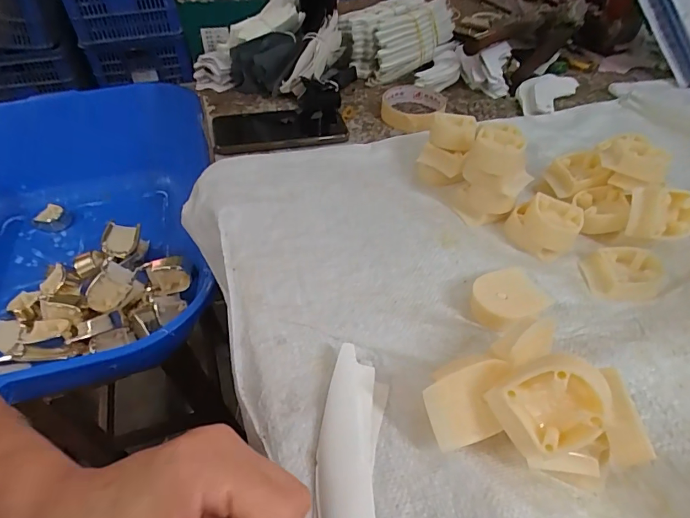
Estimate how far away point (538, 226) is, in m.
0.405
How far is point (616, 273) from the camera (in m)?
0.382
